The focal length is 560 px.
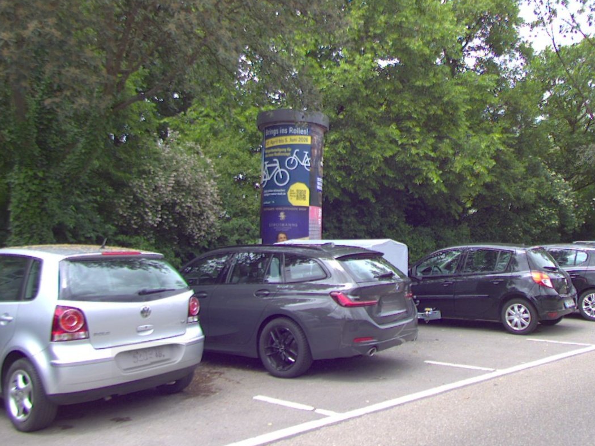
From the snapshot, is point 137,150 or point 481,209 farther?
point 481,209

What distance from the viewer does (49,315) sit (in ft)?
14.6

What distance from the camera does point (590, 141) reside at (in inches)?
1167

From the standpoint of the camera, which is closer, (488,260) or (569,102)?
(488,260)

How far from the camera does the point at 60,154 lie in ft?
30.8

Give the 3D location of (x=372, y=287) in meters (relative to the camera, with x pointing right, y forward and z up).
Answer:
(0.81, 5.97, -0.66)

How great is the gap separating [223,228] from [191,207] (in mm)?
1505

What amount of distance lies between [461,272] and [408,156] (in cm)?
952

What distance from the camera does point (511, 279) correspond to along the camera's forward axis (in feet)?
29.8

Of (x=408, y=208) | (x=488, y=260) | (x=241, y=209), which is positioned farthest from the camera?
(x=408, y=208)

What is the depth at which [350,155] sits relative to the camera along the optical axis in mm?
18835

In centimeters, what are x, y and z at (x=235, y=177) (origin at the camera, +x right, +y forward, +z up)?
(-210, 1931, 148)

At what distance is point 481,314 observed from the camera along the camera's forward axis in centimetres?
951

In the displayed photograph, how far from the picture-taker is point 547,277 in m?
8.93

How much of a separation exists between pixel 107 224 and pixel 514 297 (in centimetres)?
1044

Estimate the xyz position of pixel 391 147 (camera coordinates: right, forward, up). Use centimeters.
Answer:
(315, 1871, 244)

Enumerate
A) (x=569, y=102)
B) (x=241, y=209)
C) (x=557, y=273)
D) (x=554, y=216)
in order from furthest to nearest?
(x=569, y=102) → (x=554, y=216) → (x=241, y=209) → (x=557, y=273)

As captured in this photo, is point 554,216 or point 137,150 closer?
point 137,150

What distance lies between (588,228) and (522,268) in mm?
26744

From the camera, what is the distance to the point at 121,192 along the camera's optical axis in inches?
615

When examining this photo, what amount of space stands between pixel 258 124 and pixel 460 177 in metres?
11.0

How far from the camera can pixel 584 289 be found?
10843 millimetres

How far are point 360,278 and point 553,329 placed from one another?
4.93 metres
